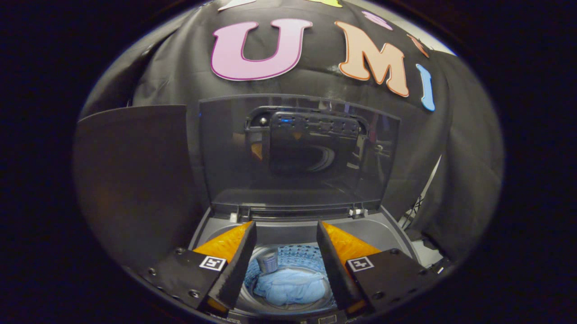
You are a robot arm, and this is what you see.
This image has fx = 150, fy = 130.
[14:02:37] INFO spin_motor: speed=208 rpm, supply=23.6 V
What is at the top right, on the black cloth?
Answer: Colorful cut-out letters, including an orange M.
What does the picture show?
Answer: A fisheye view of a gripper with two fingers over an open top-loading washing machine holding blue fabric, with black cloth and colorful letters behind it.
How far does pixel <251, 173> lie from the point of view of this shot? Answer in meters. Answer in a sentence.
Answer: The depth is 0.234m.
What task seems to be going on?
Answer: The gripper seems to be loading or unloading laundry at a washing machine.
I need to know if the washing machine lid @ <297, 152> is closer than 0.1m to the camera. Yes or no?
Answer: No
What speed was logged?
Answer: 208 rpm
